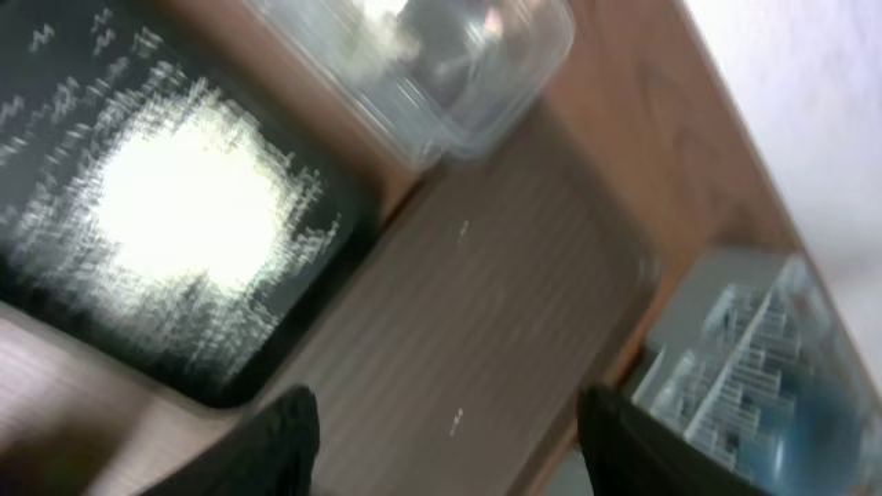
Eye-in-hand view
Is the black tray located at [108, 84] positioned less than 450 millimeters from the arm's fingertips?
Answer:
Yes
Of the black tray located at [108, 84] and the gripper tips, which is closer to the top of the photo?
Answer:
The black tray located at [108, 84]
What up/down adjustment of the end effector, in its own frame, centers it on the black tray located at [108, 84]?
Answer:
Up 42 millimeters
